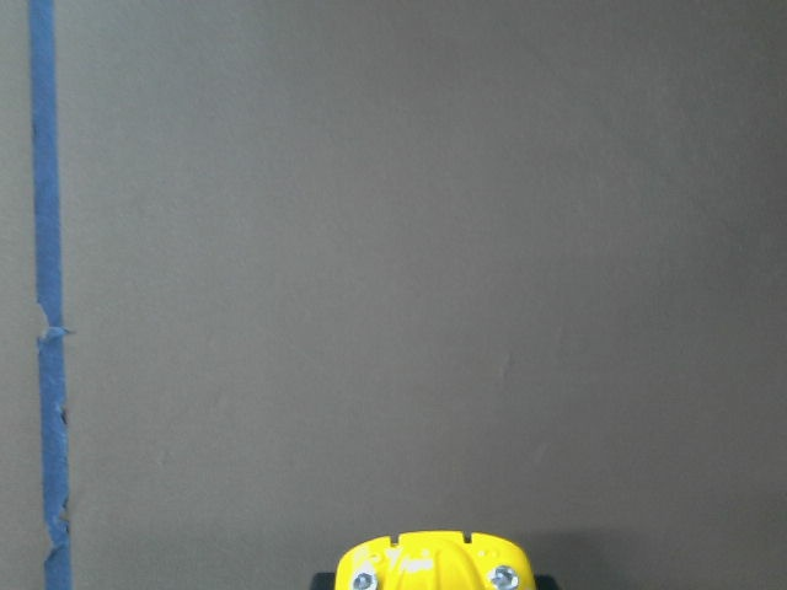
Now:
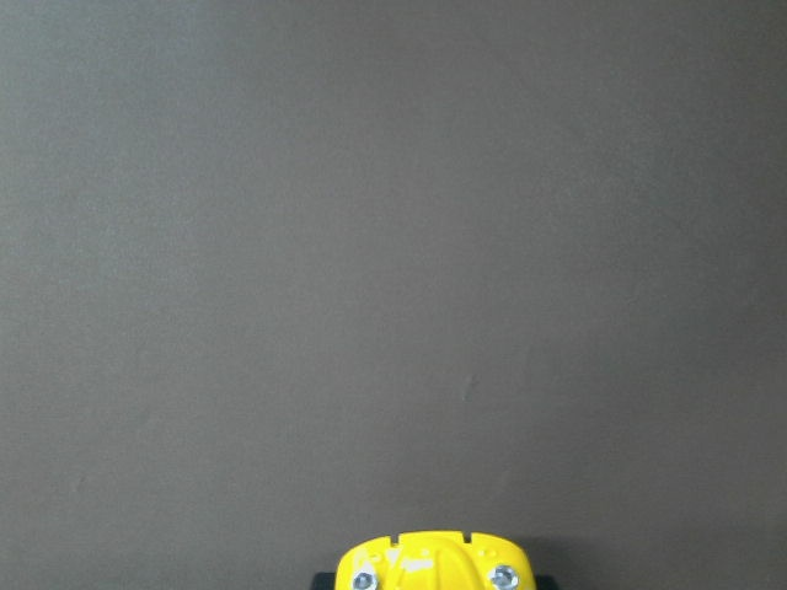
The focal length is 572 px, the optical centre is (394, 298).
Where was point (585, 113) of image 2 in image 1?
[613, 101]
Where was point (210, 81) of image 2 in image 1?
[258, 86]
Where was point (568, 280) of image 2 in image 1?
[599, 262]
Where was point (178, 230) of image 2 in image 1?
[237, 227]
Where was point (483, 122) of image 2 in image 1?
[515, 113]
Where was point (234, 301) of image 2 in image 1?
[290, 291]
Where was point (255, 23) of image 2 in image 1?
[296, 28]
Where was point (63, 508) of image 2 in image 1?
[151, 477]
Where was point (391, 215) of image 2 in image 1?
[431, 206]
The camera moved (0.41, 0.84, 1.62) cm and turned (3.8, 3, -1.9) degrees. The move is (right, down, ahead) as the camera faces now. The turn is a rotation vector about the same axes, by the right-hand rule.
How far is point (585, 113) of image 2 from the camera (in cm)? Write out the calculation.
In image 1: (613, 101)
Lens distortion: small
Corrected for the turn = (613, 101) rotated by (-3.8, -3, 1.9) degrees = (581, 152)
Shift in y = 152 - 113 = 39 px
Pixels from centre = 152 - 298 = -146 px
Depth = (focal length * move down - pixels from centre * move ahead) / shift = (572 * 0.84 - (-146) * 1.62) / 39 = (480.48 - (-236.52)) / 39 = 717 / 39 = 18.4 cm
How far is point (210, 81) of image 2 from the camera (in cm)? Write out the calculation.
In image 1: (258, 86)
Lens distortion: small
Corrected for the turn = (258, 86) rotated by (-3.8, -3, 1.9) degrees = (236, 121)
Shift in y = 121 - 81 = 40 px
Pixels from centre = 121 - 298 = -177 px
Depth = (focal length * move down - pixels from centre * move ahead) / shift = (572 * 0.84 - (-177) * 1.62) / 40 = (480.48 - (-286.74)) / 40 = 767.22 / 40 = 19.2 cm
